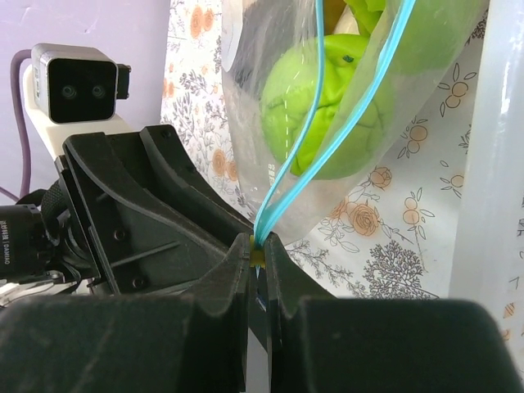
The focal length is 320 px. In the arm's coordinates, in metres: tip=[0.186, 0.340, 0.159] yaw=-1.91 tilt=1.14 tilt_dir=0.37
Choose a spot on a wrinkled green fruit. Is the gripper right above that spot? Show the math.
Wrinkled green fruit: pixel (288, 93)
Where the gripper would land: (422, 214)
Gap right in the image ~ -0.008 m
Gap up in the image ~ 0.070 m
Image right, in the arm's axes = (cos(yaw), sin(yaw)) = (cos(-1.91), sin(-1.91)) = (-0.333, -0.943)
Image up, in the arm's axes = (-sin(yaw), cos(yaw)) = (0.943, -0.333)
Move = gap right * image right + gap up * image up = -0.008 * (-0.333, -0.943) + 0.070 * (0.943, -0.333) = (0.069, -0.016) m
Goal = tip + move = (0.186, 0.340) + (0.069, -0.016) = (0.255, 0.324) m
Length of the move = sqrt(0.069**2 + (-0.016)**2) = 0.071 m
Lined up (within 0.02 m)? 0.071 >= 0.02, so no
